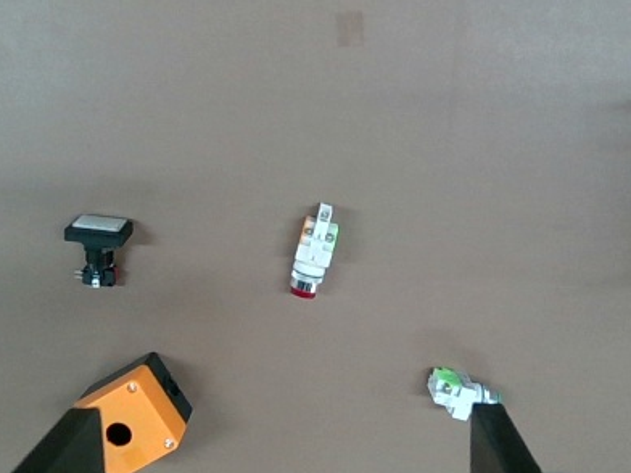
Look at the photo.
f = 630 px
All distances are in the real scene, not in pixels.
Operator: how far between point (525, 390) and point (412, 444)
Robot: around 11.9 centimeters
Operator: what depth is point (142, 351) at
Robot: around 59.6 centimeters
Operator: What's the depth of point (591, 227) in this frame?
Robot: around 56.3 centimeters
Operator: is point (412, 444) further away than 120 centimeters from cam
Robot: nope
Operator: If I'm looking through this camera, how far away is point (525, 390)?
Robot: around 59.9 centimeters
